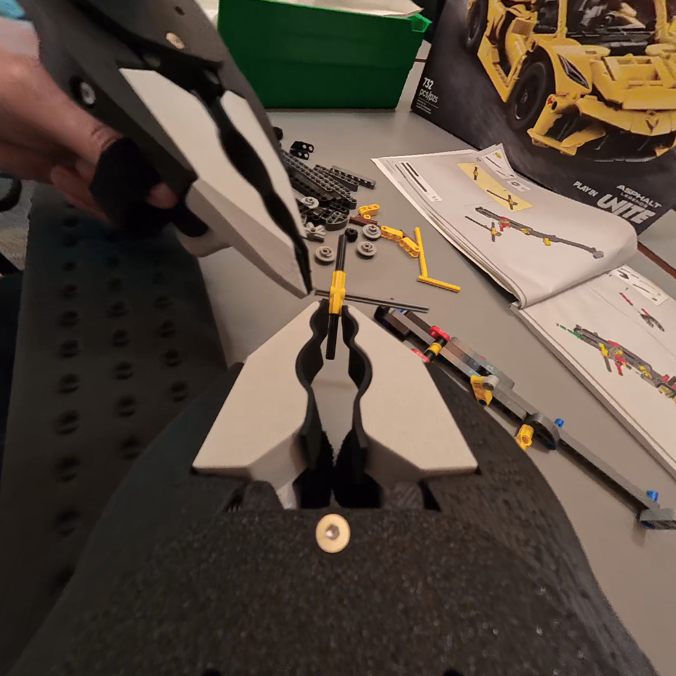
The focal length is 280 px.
[request] Estimate how far the spot at [210, 252] lies from the black rod at [333, 329] in the physical scene.
[reply] ~0.074 metres
[request] Is the black rod at [333, 329] less than 0.29 metres from the camera? Yes or no?
[reply] Yes.
[request] At what distance from the camera does the bench at [563, 584] appear?
[reply] It's roughly 0.047 metres from the lens.
[request] What distance is the spot at [246, 184] from the camera at?
[reply] 0.125 metres from the camera.
[request] Under 0.1 metres from the camera, the spot at [301, 393]? Yes or no?
[reply] Yes.
[request] How far into the scene is the spot at [566, 35], counting from the camera?
[reply] About 0.321 metres from the camera.
